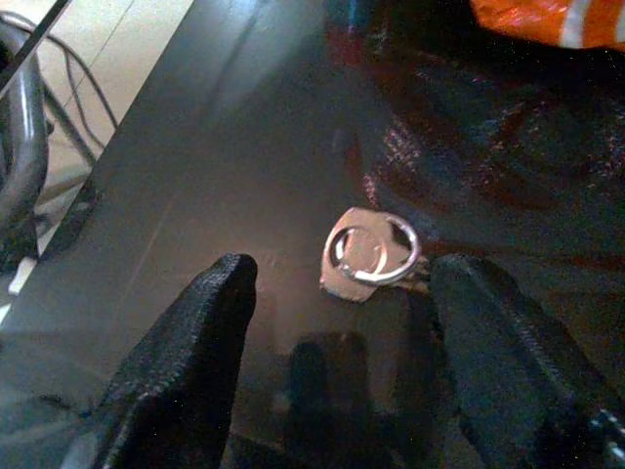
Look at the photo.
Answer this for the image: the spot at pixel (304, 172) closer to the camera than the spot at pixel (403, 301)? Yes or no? No.
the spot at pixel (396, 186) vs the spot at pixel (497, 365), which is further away The spot at pixel (396, 186).
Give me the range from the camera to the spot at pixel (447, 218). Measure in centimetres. 15 centimeters.
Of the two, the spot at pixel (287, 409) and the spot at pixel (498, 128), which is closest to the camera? The spot at pixel (287, 409).
